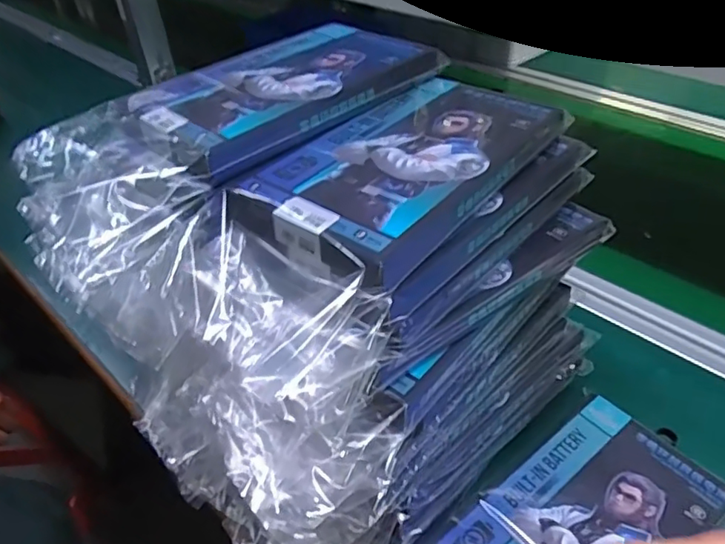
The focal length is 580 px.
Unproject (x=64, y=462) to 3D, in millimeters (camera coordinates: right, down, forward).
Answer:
(-520, 333, 1010)

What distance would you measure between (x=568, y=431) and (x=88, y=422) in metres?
0.887

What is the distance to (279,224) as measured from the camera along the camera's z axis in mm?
259

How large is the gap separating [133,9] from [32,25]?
16.33 inches

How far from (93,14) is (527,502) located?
1.835 m

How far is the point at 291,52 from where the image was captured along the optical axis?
365 mm

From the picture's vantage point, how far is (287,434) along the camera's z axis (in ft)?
0.872

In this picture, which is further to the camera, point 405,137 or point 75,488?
point 75,488

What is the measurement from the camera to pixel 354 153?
11.48 inches

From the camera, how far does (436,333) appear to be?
0.272 metres

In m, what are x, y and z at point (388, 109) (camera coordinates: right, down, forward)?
(0.015, -0.092, 0.328)

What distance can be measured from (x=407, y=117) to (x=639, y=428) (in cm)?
23.8

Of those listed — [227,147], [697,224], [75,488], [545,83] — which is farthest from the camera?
[75,488]

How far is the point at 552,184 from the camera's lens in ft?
1.036

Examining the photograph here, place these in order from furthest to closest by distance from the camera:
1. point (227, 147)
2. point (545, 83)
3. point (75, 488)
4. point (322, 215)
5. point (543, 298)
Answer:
point (75, 488) > point (545, 83) > point (543, 298) > point (227, 147) > point (322, 215)

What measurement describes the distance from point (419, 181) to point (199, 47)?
73.2cm

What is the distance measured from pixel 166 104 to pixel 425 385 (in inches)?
7.82

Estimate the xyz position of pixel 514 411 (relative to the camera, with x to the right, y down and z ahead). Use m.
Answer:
(0.091, 0.084, 0.348)

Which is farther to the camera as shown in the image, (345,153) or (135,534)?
(135,534)

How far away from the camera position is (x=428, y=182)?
0.267m

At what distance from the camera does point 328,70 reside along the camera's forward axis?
33.1 cm

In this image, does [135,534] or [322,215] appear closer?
[322,215]

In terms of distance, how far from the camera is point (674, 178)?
64.1 cm
